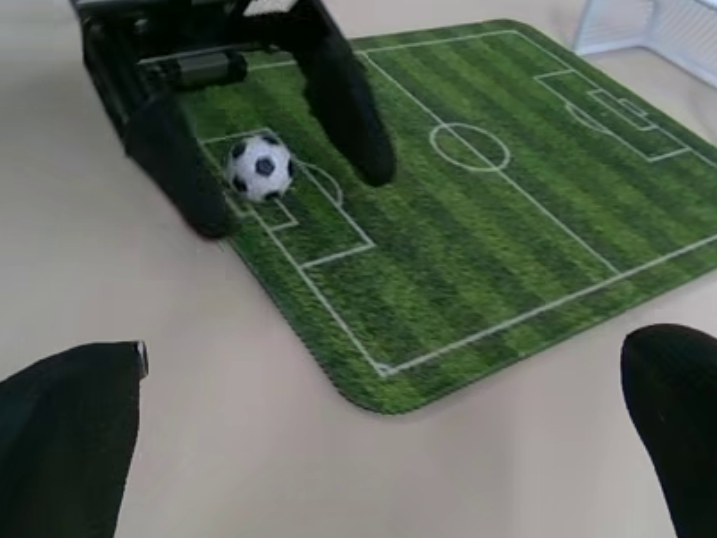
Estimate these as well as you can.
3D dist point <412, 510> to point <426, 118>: 20 centimeters
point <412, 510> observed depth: 18 centimeters
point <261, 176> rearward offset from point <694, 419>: 17 centimeters
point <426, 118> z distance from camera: 32 centimeters
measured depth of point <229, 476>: 18 centimeters
